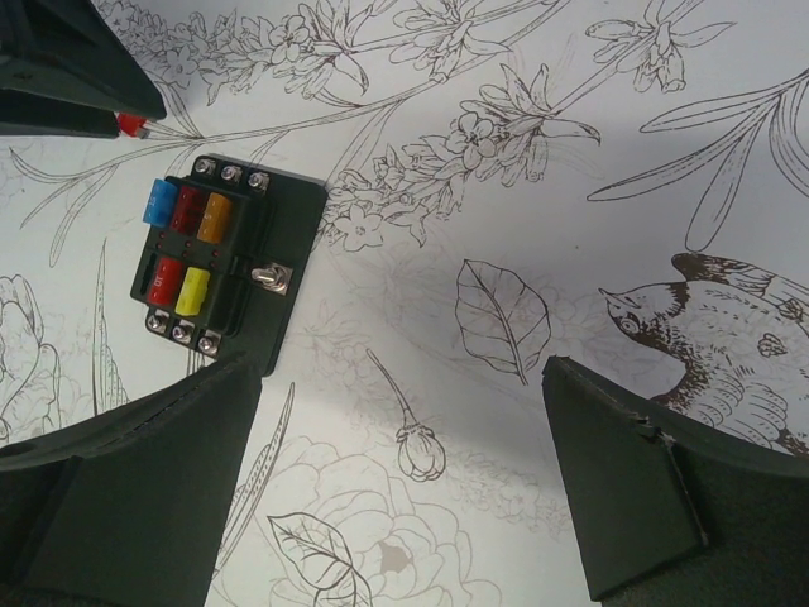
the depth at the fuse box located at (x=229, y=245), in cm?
I'd say 20 centimeters.
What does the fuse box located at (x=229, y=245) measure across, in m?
About 0.07 meters.
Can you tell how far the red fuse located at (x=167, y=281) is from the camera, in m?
About 0.20 meters.
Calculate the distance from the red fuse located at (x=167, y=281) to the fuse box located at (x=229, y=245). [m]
I'd say 0.03 meters.
